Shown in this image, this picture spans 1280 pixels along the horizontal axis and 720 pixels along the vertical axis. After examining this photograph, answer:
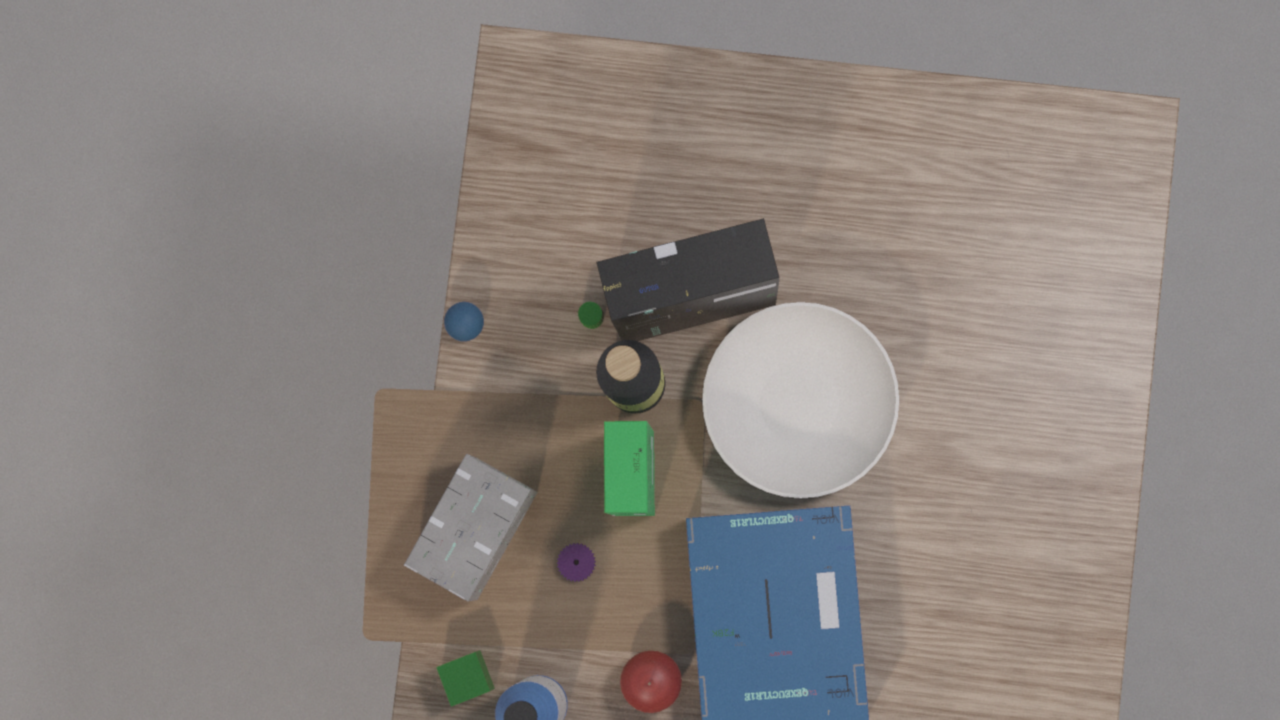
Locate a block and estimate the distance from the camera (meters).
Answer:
[465,678], 2.051 meters

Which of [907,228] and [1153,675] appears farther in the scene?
[1153,675]

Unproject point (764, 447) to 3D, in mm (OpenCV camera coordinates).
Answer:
(123, 87, 2091)

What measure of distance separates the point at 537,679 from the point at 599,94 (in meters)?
0.590

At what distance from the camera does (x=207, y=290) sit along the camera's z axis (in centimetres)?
309.0

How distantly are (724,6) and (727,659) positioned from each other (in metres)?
1.341

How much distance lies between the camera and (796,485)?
2063mm

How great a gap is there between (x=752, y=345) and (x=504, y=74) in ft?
1.234

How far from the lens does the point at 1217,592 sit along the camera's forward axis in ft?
9.778

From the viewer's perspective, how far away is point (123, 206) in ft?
10.194

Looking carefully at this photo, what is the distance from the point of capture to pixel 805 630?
2.018m

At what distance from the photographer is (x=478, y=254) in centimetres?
213.1

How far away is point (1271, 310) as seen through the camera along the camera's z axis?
301.3 centimetres

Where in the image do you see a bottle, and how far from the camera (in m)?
(631, 376), 1.877 m

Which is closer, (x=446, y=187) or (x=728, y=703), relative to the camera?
(x=728, y=703)

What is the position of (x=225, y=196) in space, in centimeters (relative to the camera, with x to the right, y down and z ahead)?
(-60.9, -24.0, 310.1)

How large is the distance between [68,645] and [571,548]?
1247mm

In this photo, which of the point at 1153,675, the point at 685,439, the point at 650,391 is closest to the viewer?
the point at 650,391

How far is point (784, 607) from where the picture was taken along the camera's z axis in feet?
6.631
